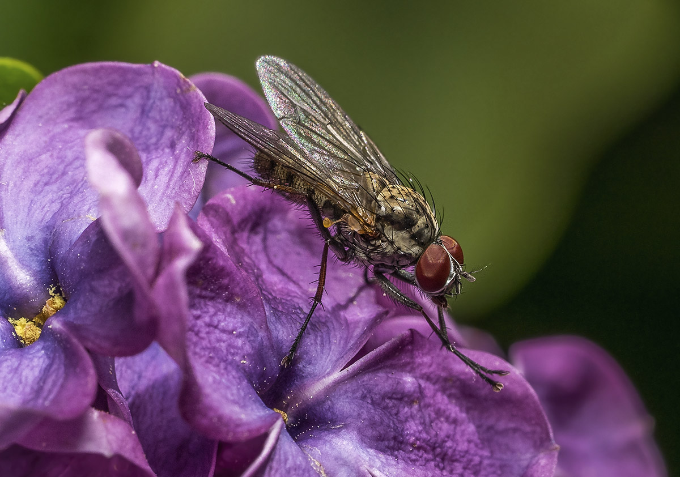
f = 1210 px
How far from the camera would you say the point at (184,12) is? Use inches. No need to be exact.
2 inches

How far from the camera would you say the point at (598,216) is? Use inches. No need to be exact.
2 inches

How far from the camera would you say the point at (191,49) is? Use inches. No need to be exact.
2 inches

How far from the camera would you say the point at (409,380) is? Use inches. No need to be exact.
1 inch

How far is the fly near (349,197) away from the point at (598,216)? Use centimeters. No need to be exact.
2 centimeters

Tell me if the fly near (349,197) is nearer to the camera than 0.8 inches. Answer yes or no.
no

